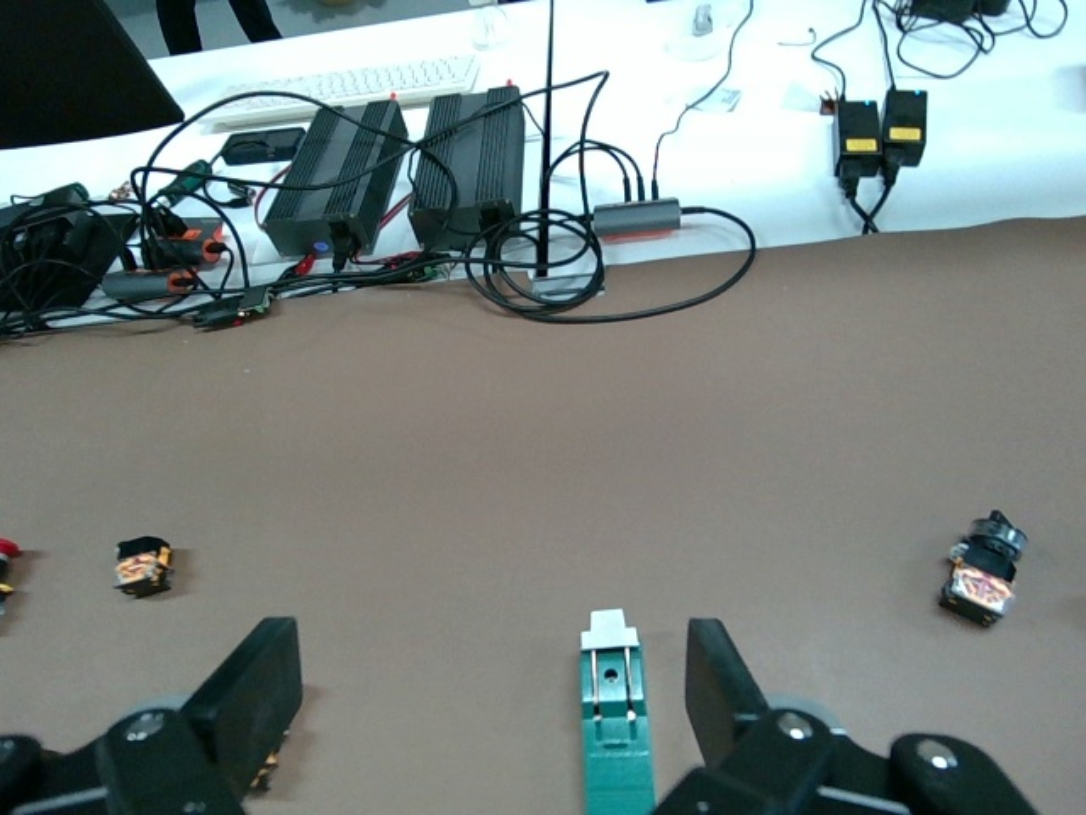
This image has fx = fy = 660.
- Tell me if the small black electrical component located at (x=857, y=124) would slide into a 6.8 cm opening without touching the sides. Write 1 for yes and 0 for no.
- 1
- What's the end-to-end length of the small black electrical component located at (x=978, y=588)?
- 7.8 cm.
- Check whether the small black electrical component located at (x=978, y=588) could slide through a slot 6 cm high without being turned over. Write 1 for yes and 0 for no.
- 1
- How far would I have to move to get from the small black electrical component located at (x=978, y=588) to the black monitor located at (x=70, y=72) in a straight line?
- 96.0 cm.
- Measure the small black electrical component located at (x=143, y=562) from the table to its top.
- 2.8 cm.
